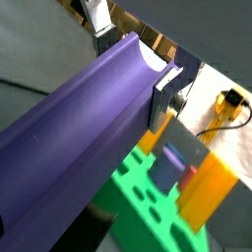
Query: Is point (20, 46) more remote from the camera than the arch located at (70, 128)?
Result: yep
Query: whats closer to the camera point (104, 30) or point (52, 140)
Result: point (52, 140)
Query: the depth at point (105, 71) (cm)?
Result: 12.7 centimetres
Query: Estimate depth: point (61, 10). (in cm)
Result: 43.9 centimetres
Query: So how far away from us is point (127, 83) in this picture (cm)?
Result: 13.7 centimetres
Query: Length of the straight line joining point (61, 10) and the arch located at (70, 128) (cm)?
Result: 43.5 centimetres
Query: Could you estimate how far point (159, 206) is from the camera (cm)?
Result: 24.2 centimetres
